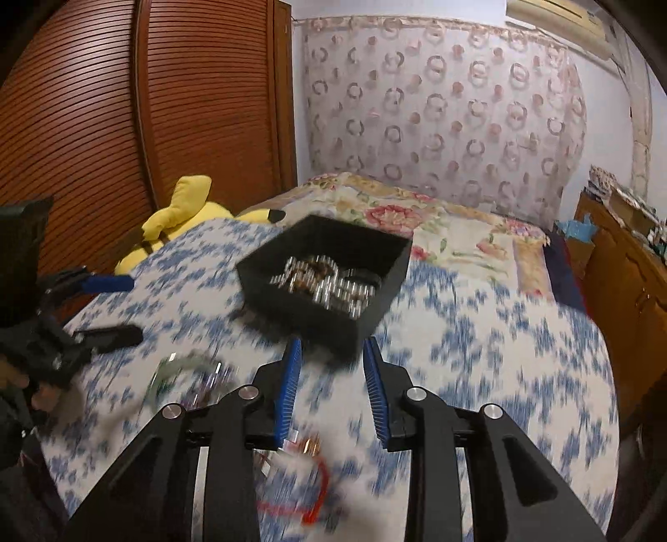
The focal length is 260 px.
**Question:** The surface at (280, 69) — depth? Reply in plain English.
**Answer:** Relative to the camera, the surface at (280, 69) sits at a depth of 102.5 centimetres.

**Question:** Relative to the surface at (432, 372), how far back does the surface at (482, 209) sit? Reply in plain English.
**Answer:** Taking the surface at (432, 372) as the reference, the surface at (482, 209) is farther away by 154.2 centimetres.

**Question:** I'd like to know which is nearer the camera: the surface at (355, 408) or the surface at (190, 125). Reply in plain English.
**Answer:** Between the surface at (355, 408) and the surface at (190, 125), the one that comes first in depth is the surface at (355, 408).

